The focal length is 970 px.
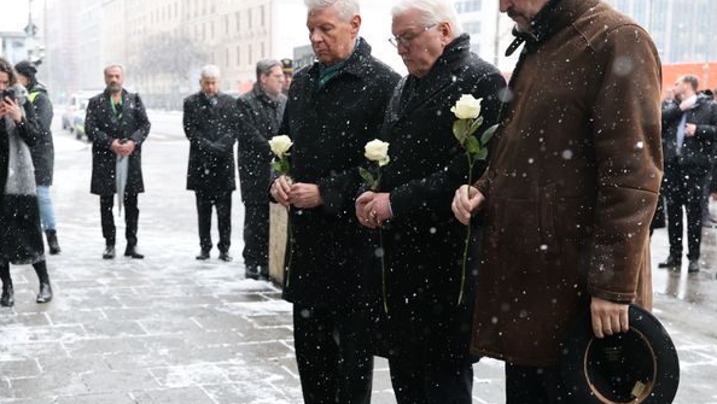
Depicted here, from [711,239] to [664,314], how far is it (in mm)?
5554

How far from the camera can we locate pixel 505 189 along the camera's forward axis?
3.29 m

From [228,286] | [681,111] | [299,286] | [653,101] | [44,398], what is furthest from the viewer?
[681,111]

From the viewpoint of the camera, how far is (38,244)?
796cm

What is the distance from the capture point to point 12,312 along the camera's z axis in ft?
25.6

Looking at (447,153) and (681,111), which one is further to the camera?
(681,111)

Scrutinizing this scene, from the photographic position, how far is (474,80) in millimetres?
3831

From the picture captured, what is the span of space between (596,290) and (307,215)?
1.80m

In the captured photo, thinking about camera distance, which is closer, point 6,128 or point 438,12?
point 438,12

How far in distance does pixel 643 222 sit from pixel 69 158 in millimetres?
27257

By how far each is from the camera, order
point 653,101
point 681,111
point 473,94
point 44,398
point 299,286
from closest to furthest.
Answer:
point 653,101, point 473,94, point 299,286, point 44,398, point 681,111

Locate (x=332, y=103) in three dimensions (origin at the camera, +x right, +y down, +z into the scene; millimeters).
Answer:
(-120, -447, 4438)

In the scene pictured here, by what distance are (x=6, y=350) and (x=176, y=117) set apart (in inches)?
2312

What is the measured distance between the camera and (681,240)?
432 inches

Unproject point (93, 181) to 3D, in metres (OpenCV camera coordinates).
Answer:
(-3.05, -0.24, 11.08)

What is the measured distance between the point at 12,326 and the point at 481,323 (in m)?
5.06

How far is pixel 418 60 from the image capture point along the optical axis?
3918 mm

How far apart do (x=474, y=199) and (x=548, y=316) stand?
1.63ft

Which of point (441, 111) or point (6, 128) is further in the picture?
point (6, 128)

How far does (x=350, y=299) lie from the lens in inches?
175

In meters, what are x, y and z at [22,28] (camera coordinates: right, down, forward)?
(-14.55, -7.51, 41.92)

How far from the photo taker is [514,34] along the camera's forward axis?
136 inches

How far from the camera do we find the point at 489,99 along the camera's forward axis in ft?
12.5
